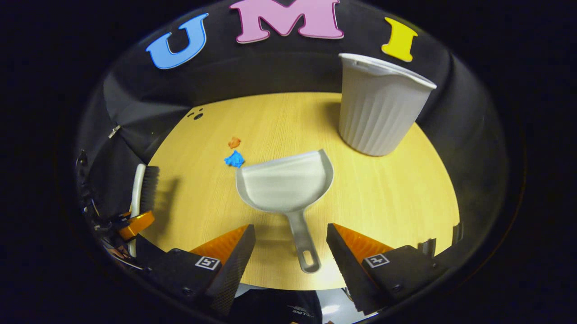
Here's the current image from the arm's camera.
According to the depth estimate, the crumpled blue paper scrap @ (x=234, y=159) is 34 cm from the camera.
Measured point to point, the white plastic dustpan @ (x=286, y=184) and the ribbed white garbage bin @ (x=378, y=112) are 26 cm apart.
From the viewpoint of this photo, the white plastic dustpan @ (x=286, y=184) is 31 cm away.
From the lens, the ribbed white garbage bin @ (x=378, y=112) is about 22 cm away.
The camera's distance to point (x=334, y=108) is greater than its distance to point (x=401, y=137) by 23 cm.
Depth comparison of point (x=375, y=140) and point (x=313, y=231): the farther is point (x=375, y=140).
